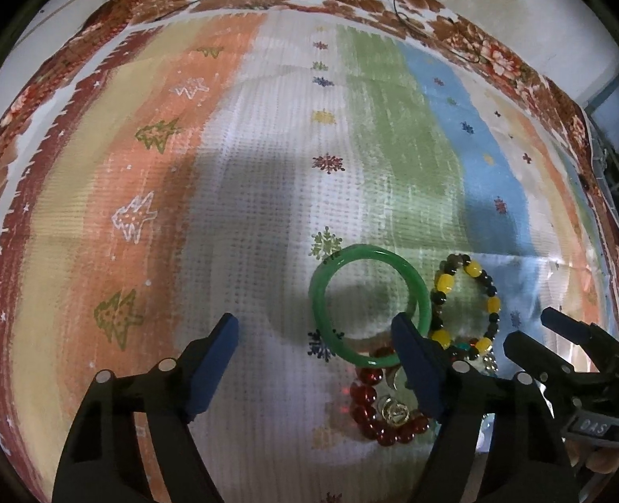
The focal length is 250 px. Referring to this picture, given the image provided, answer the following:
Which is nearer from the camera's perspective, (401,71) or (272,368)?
(272,368)

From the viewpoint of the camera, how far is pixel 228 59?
0.201 metres

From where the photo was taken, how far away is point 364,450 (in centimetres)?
11.5

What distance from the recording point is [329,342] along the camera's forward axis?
0.131 m

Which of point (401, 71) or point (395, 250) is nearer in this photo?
point (395, 250)

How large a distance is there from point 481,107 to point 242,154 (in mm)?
402

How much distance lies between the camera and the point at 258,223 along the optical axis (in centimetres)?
14.7

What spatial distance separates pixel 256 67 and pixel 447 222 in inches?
9.50

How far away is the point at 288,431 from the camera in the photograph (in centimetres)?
11.1

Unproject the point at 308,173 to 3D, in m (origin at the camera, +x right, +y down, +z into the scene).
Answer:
(-0.001, -0.054, 0.164)

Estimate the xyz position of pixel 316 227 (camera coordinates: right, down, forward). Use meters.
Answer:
(0.005, -0.015, 0.153)

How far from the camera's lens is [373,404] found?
4.97 inches

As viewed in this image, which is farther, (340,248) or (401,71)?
(401,71)

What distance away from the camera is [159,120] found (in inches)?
6.24

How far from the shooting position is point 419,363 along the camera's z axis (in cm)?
7.9

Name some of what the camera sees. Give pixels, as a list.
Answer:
- smooth green jade-like bangle (371, 307)

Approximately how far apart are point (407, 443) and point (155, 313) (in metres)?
0.183

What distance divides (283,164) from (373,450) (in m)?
0.204
